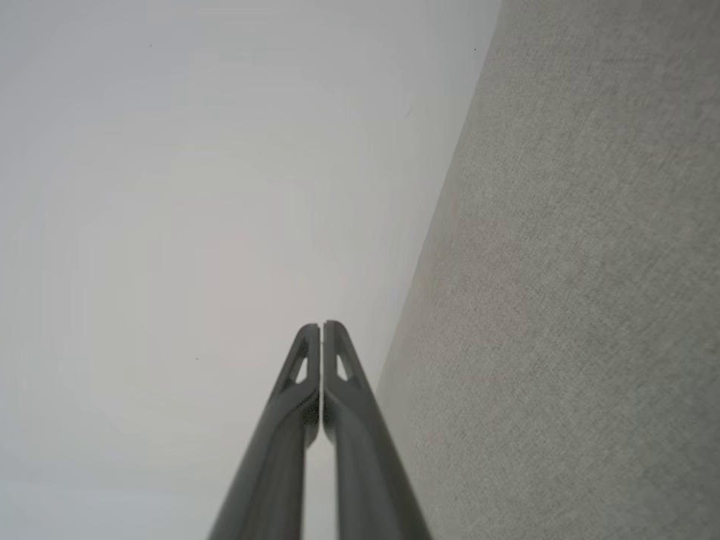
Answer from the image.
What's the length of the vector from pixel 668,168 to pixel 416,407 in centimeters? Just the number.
28.3

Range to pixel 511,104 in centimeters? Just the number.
27.9

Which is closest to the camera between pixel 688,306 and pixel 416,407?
pixel 688,306

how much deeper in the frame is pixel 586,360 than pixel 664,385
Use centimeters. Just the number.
3.4

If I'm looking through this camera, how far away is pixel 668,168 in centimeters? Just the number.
15.5

